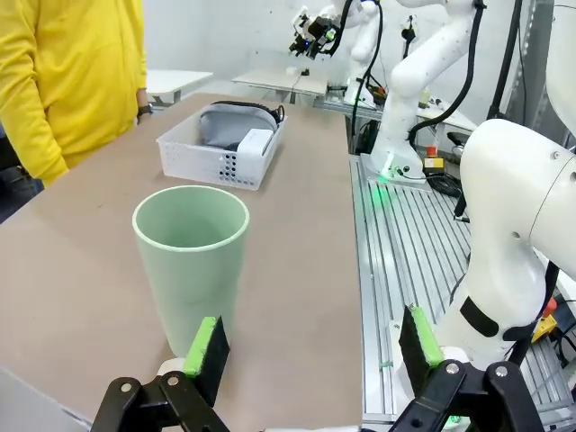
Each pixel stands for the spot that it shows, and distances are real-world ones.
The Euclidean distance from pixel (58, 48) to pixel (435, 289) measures 0.979 meters.
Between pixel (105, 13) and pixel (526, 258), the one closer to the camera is pixel (526, 258).
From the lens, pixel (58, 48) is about 0.512 meters away.
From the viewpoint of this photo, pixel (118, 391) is 0.082 meters away.
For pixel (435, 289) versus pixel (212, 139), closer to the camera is pixel (435, 289).
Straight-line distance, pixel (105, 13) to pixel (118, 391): 0.834 meters.
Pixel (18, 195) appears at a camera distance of 1.948 meters.
